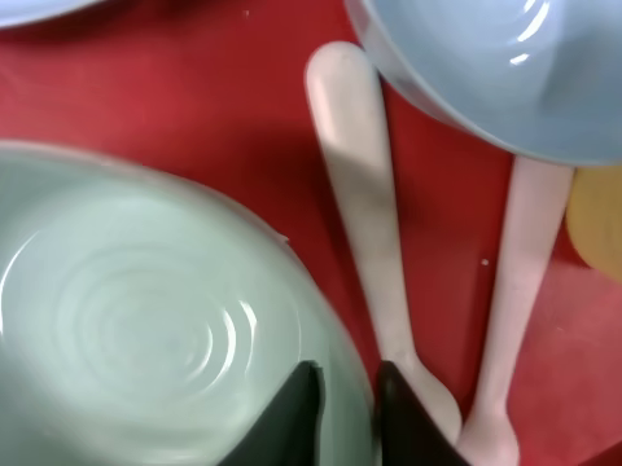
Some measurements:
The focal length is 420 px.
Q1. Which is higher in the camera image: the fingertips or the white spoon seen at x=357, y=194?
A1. the white spoon seen at x=357, y=194

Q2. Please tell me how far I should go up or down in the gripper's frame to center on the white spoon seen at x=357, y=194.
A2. 2.5 centimeters up

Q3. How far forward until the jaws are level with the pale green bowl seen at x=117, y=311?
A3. 2.5 centimeters

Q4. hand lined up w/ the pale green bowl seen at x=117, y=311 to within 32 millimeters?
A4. no

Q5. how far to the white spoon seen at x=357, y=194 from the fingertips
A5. 6.0 centimeters

